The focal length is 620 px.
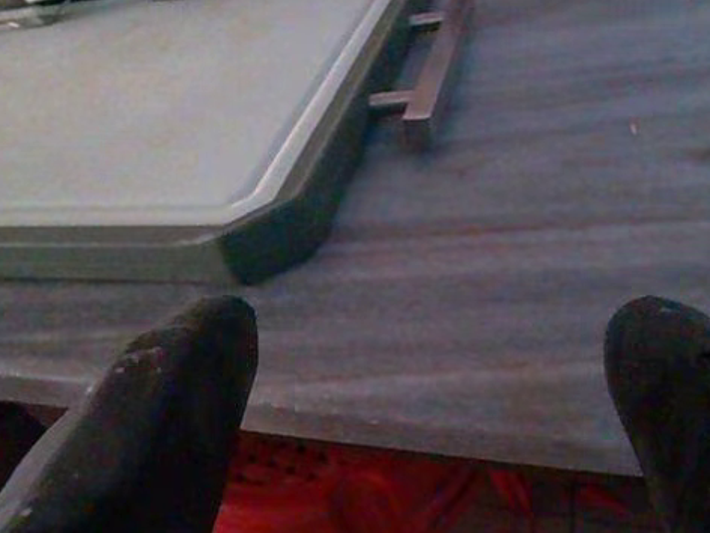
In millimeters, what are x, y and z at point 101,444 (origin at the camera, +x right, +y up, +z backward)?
(-25, -18, -62)

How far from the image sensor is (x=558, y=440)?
0.128 meters

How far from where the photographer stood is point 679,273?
15.2cm

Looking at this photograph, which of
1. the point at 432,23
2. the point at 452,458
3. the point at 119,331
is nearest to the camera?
the point at 452,458

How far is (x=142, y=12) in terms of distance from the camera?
1.273 ft

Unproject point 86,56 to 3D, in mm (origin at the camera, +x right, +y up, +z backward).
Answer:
(-142, 111, -340)

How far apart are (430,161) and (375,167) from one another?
0.021 m

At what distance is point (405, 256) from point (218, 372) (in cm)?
10.7

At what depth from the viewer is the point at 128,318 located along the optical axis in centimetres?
19.0

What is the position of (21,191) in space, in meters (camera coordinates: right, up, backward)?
(-0.118, 0.026, -0.226)

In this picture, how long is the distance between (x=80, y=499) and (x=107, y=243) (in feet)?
0.483

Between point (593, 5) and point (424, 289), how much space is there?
20.1cm

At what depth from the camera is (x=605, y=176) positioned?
19.0cm

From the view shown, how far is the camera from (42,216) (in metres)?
0.209

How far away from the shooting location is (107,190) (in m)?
0.212

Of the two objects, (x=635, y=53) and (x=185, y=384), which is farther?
(x=635, y=53)

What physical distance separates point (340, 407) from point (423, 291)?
0.042 metres

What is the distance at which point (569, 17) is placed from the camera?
28.7 cm

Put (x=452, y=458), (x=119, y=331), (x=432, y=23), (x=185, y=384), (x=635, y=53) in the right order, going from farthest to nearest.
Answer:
1. (x=432, y=23)
2. (x=635, y=53)
3. (x=119, y=331)
4. (x=452, y=458)
5. (x=185, y=384)

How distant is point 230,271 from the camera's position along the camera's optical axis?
0.609 ft

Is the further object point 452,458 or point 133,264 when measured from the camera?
point 133,264

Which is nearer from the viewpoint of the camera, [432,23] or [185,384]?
[185,384]

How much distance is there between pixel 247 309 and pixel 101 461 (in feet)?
0.146
